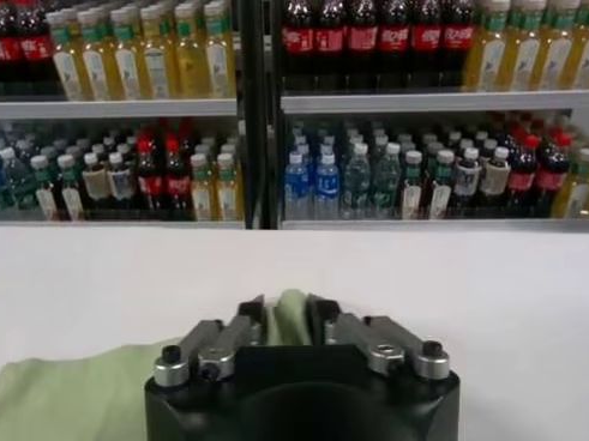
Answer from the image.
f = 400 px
Input: Depth reading at point (182, 315) (cm)? Round it. Number only.
Output: 23
Input: Point (30, 235) and point (208, 79): which one is nearer to the camera?
Output: point (30, 235)
Input: Please identify which of point (498, 108) and point (414, 266) is nearest the camera.
Output: point (414, 266)
Input: From the camera, how far is point (62, 367) (cm)? Round it. Number only.
Output: 20
Input: How far away does point (467, 90) sit from the point where this was shot (cm)? Round it. Number only.
Output: 95
Input: Measure how far point (498, 108) and point (62, 367) are from each other. (Unit: cm) Round it. Number only.
Output: 101
Input: How far apart, point to point, are point (414, 266) and point (30, 235) (cm)? Round it. Number only.
Output: 29
